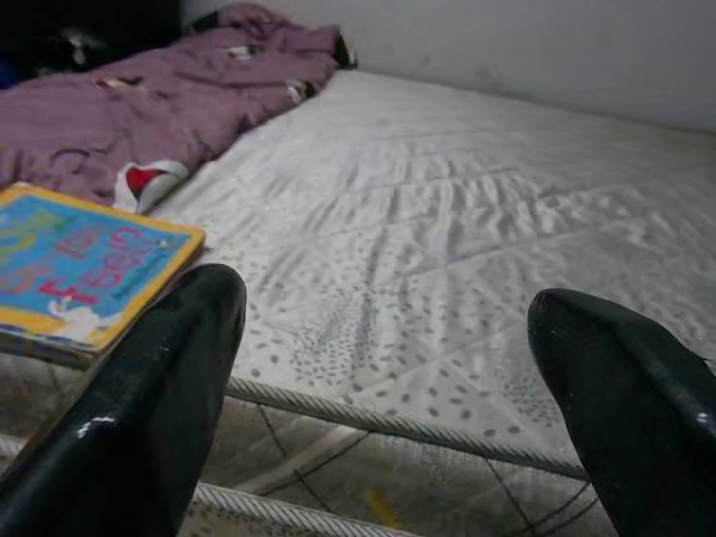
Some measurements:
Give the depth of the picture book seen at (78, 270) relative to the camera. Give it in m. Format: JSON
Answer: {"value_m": 0.356}
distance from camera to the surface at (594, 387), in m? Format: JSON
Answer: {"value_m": 0.076}
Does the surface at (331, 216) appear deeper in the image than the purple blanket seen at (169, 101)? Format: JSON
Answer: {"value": false}
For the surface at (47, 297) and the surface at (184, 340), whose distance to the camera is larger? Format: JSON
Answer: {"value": "surface at (47, 297)"}
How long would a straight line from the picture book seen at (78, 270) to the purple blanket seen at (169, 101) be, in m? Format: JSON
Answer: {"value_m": 0.479}
